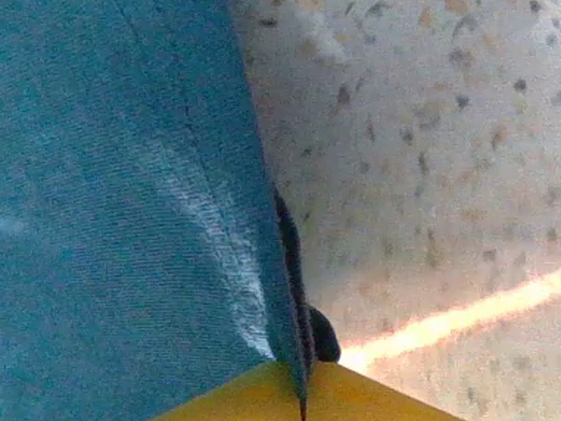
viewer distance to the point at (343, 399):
7.8 centimetres.
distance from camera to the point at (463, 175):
9.5 centimetres.
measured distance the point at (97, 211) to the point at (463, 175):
7.0 centimetres.
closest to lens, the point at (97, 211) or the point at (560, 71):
The point at (560, 71).
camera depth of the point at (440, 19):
8.5 centimetres.
